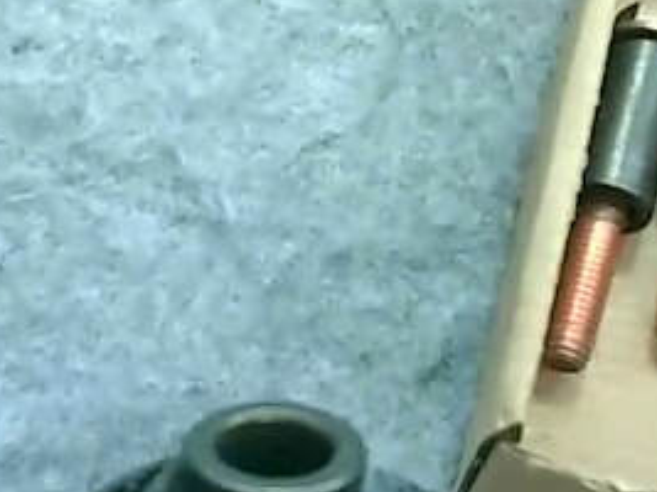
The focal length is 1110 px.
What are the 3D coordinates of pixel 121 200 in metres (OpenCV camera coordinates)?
(-0.040, -0.009, 0.216)

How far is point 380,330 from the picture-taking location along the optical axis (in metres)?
0.204

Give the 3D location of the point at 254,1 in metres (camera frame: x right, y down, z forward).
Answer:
(-0.016, -0.052, 0.238)

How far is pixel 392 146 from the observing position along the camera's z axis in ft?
0.730

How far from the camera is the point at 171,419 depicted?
19.6 centimetres

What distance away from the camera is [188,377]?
7.85 inches

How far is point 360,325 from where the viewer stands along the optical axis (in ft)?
0.672

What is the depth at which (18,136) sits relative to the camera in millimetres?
222

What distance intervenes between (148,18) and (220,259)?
0.059 metres

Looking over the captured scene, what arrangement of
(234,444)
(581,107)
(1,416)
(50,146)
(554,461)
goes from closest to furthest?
1. (234,444)
2. (554,461)
3. (581,107)
4. (1,416)
5. (50,146)

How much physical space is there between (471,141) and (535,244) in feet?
0.231

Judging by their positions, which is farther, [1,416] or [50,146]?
[50,146]

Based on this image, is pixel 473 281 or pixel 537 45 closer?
pixel 473 281

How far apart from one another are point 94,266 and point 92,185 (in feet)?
0.058

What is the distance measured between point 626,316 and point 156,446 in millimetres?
89

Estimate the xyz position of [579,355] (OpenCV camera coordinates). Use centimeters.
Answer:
(4.3, 1.9, 19.1)

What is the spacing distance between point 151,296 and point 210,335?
0.014 metres

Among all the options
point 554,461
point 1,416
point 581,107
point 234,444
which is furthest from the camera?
point 1,416

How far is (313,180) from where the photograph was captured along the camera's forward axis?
0.219 m

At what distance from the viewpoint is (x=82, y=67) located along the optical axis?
230 mm

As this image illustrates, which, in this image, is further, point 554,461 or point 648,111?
point 648,111

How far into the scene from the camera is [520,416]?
0.477 feet
